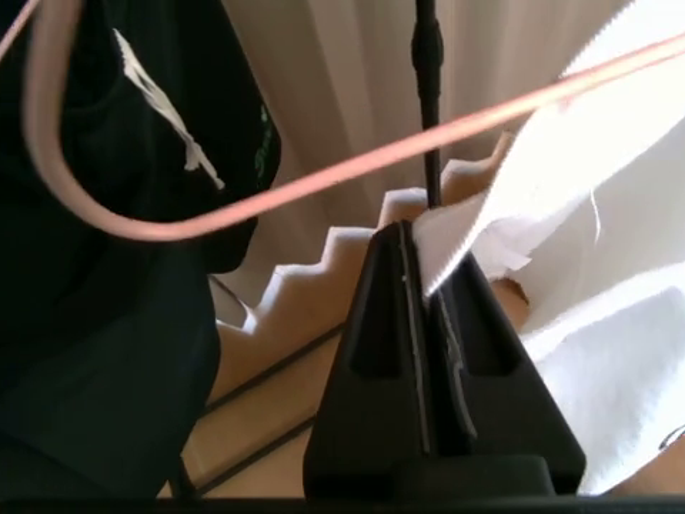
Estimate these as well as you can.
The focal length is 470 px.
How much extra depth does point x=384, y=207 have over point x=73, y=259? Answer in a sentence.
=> It's 90.1 cm farther away.
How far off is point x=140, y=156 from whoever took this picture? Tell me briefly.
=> Around 36.3 cm.
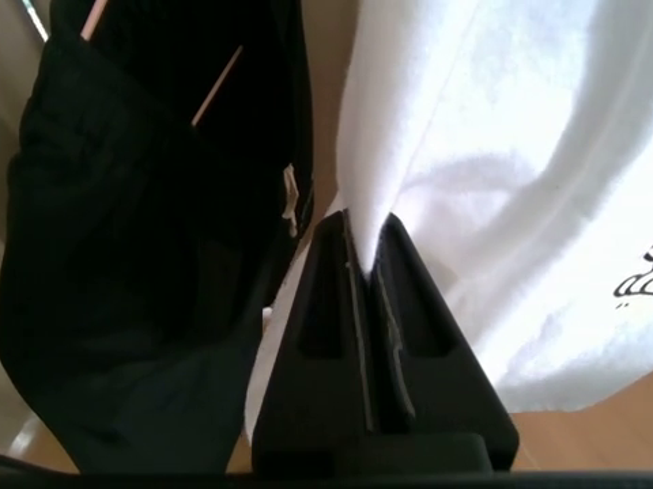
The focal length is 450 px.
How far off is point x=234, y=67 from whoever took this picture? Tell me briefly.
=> Around 35.3 cm.
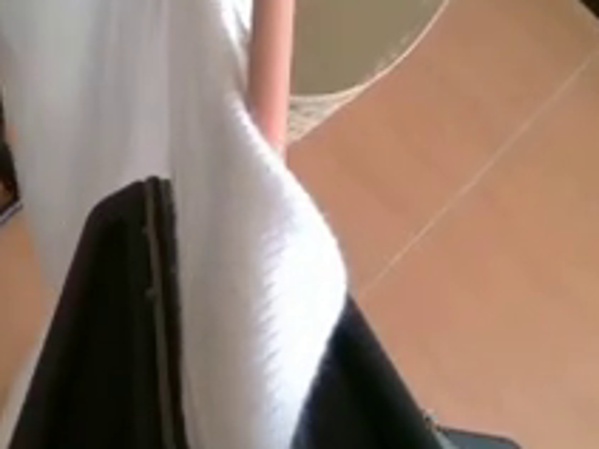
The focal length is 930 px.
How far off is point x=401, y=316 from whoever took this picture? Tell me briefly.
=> Around 141.5 cm.
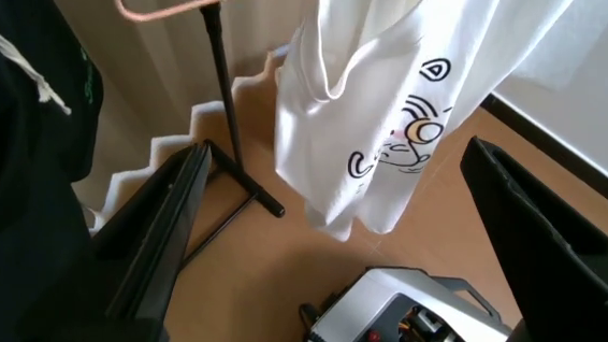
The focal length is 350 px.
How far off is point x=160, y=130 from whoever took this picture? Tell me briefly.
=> Around 113.1 cm.
